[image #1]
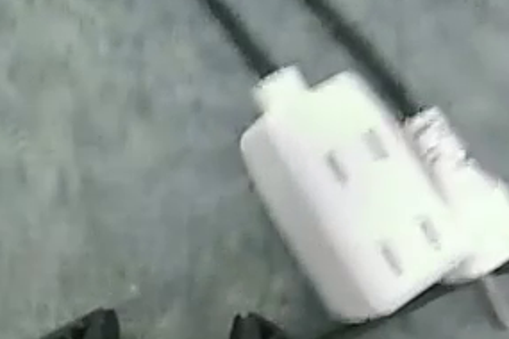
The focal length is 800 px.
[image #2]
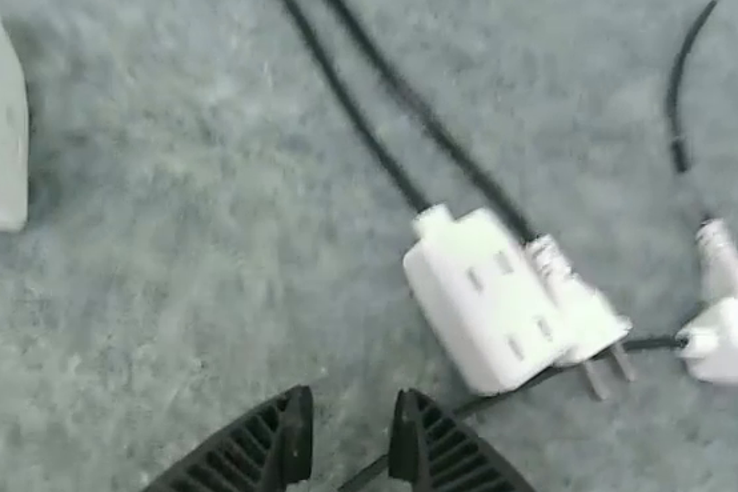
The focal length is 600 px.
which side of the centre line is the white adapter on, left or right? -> right
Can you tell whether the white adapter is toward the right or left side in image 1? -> right
